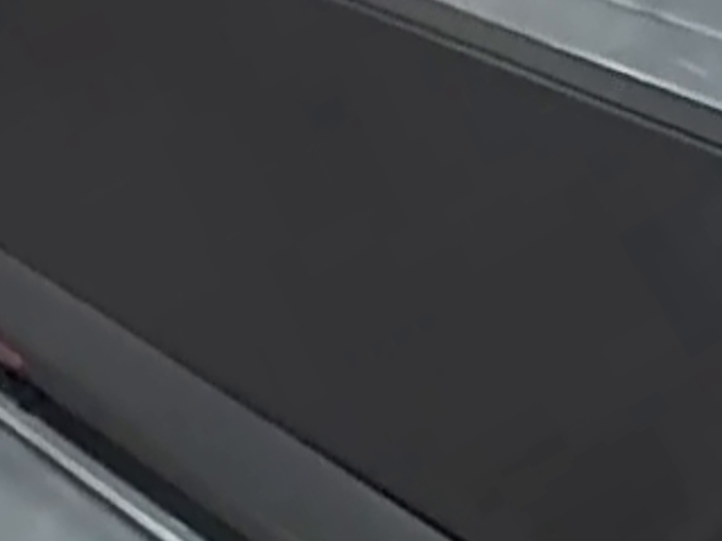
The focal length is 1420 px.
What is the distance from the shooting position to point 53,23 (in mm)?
1261

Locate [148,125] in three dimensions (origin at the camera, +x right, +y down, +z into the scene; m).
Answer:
(-0.160, -0.110, 1.126)

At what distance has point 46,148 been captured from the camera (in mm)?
1147

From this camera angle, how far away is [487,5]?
157.1 cm

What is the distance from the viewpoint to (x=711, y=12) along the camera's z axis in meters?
1.406

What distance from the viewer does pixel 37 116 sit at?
1162mm

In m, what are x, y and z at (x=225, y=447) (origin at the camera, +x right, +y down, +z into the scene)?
(-0.080, 0.107, 0.867)

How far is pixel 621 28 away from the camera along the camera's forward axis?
1459 millimetres

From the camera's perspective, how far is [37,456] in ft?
3.267

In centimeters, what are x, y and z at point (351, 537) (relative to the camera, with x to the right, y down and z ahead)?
(-0.5, 15.3, 80.9)

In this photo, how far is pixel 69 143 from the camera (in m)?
1.144

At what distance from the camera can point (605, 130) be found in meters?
1.053
